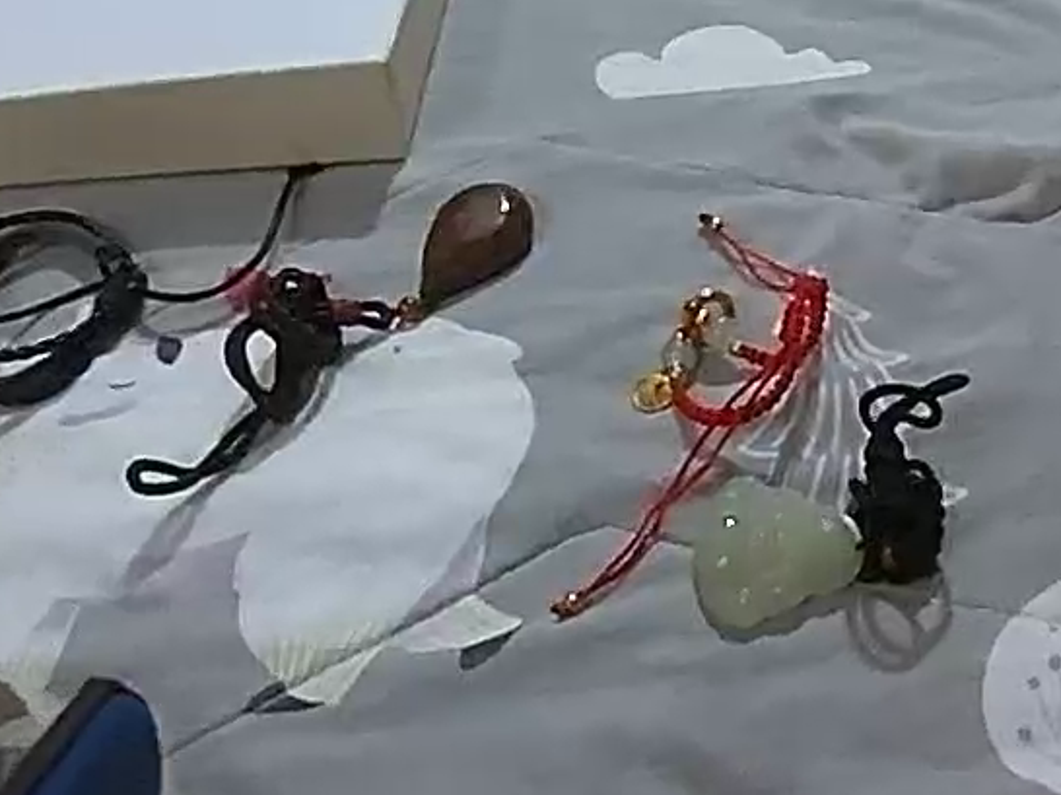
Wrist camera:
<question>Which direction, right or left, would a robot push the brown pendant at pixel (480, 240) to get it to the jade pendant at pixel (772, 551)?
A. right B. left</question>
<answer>A. right</answer>
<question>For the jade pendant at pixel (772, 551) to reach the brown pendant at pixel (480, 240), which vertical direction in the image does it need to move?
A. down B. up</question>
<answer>B. up</answer>
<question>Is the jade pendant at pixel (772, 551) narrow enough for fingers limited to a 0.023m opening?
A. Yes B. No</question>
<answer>B. No</answer>
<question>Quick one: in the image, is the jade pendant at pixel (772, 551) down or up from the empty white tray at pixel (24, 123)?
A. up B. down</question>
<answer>B. down</answer>
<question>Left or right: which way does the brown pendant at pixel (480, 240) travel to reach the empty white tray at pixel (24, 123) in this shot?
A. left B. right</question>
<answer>A. left</answer>
